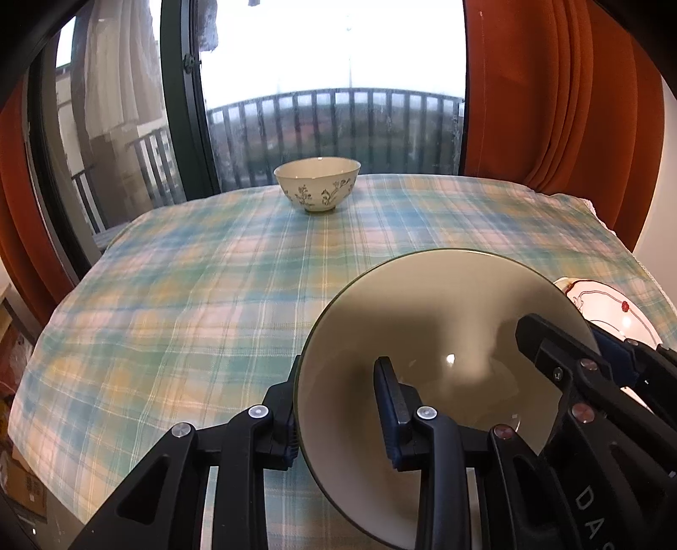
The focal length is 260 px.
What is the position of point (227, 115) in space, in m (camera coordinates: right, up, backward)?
(-0.300, 0.470, -0.511)

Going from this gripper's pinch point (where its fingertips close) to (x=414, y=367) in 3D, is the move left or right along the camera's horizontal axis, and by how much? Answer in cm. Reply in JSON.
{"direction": "right", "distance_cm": 4.0}

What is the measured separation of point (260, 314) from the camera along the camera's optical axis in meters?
0.22

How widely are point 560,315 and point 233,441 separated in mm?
137

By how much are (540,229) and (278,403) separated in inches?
18.67

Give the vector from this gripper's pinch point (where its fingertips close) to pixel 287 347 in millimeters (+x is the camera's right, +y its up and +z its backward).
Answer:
(-42, -6, -67)

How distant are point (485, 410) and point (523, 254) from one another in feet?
0.85

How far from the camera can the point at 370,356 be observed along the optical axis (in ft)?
0.40

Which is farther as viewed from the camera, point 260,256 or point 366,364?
point 260,256

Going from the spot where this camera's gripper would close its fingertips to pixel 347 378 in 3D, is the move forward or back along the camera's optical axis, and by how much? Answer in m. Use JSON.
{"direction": "back", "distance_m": 0.020}

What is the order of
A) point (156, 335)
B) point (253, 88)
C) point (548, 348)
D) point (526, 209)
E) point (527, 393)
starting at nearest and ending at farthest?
point (548, 348), point (527, 393), point (156, 335), point (526, 209), point (253, 88)

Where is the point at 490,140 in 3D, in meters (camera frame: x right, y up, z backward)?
(0.330, 0.345, -0.434)

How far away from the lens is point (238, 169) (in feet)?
2.05

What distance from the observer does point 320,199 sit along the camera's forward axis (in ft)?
1.08

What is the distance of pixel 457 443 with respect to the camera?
60 millimetres

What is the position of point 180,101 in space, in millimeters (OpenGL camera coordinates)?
(-393, 473, -408)

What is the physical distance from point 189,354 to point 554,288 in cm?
25.4

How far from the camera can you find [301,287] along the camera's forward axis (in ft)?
0.81

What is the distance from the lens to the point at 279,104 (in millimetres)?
509

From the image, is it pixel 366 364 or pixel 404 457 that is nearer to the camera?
pixel 404 457

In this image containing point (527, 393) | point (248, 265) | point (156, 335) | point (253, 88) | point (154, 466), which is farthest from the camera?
point (253, 88)

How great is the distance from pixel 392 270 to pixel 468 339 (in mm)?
57

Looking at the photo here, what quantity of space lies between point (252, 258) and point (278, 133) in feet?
1.53

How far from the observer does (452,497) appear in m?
0.04

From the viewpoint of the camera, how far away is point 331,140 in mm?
585

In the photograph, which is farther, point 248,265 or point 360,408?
point 248,265

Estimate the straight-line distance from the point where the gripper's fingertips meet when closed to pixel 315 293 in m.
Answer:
0.12
